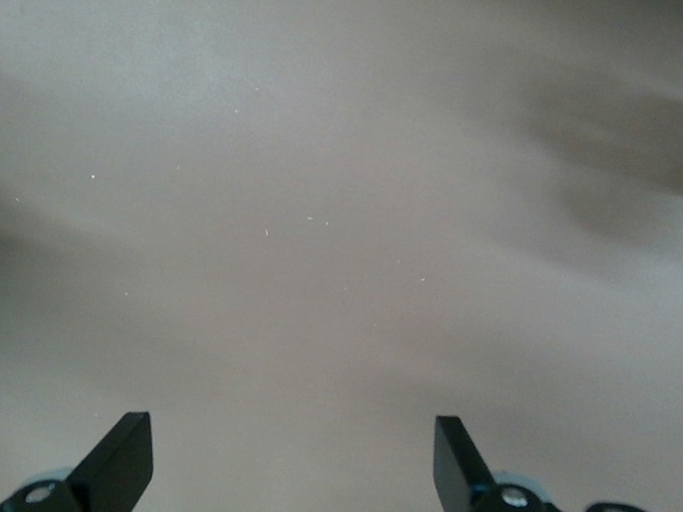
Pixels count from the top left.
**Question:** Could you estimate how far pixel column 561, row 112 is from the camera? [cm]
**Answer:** 53.3 centimetres.

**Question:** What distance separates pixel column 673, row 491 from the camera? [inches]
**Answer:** 23.9 inches.

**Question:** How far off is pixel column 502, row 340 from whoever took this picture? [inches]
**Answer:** 22.9 inches.

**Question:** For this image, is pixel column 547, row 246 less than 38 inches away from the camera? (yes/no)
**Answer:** Yes.

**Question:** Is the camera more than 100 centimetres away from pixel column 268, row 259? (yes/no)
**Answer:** No.

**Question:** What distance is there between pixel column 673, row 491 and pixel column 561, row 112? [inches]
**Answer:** 19.2 inches.

